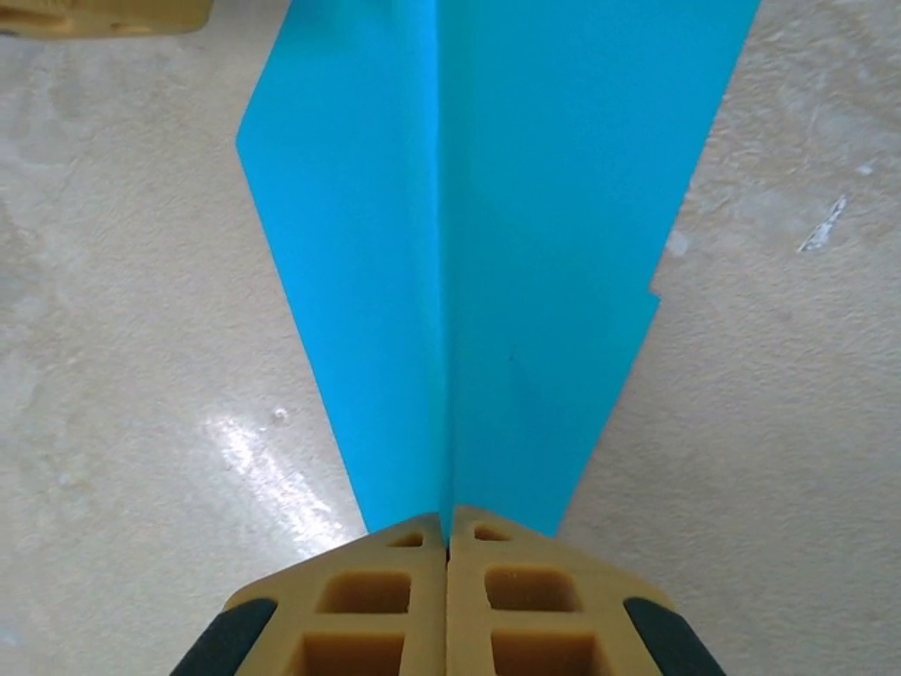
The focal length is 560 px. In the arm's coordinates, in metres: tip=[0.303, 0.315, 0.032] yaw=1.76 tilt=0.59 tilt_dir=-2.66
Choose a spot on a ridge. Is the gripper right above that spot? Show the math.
Ridge: at (435, 211)
Spot straight below the gripper: (470, 509)
Offset right in the picture ≈ -0.007 m
Offset up in the picture ≈ 0.063 m
Picture right, in the arm's axes = (cos(yaw), sin(yaw)) = (cos(1.76), sin(1.76)) = (-0.188, 0.982)
Picture up, in the arm's axes = (-sin(yaw), cos(yaw)) = (-0.982, -0.188)
Move = offset right · picture right + offset up · picture up = -0.007 · (-0.188, 0.982) + 0.063 · (-0.982, -0.188) = (-0.061, -0.019) m
Target = tip + move = (0.303, 0.315) + (-0.061, -0.019) = (0.242, 0.296) m
Distance to move = √((-0.061)² + (-0.019)²) = 0.064 m
Lined up (within 0.02 m)? 0.064 ≥ 0.02, so no
